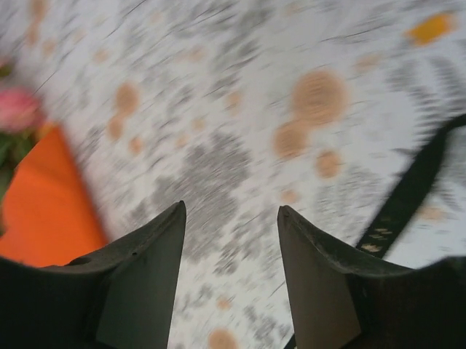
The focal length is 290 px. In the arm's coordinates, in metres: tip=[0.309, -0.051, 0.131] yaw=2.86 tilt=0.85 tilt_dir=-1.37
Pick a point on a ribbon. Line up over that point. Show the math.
Ribbon: pixel (408, 193)
Spot straight below the gripper: (297, 178)
Offset right in the image ≈ 0.087 m
Offset up in the image ≈ -0.005 m
Image right, in the arm's axes = (cos(yaw), sin(yaw)) = (cos(2.86), sin(2.86)) = (-0.961, 0.278)
Image up, in the arm's axes = (-sin(yaw), cos(yaw)) = (-0.278, -0.961)
Move = offset right × image right + offset up × image up = 0.087 × (-0.961, 0.278) + (-0.005) × (-0.278, -0.961) = (-0.082, 0.029) m
New position = tip + move = (0.309, -0.051) + (-0.082, 0.029) = (0.227, -0.022) m
Distance to move = √((-0.082)² + 0.029²) = 0.087 m
Already lined up (within 0.02 m)? 0.087 ≥ 0.02, so no
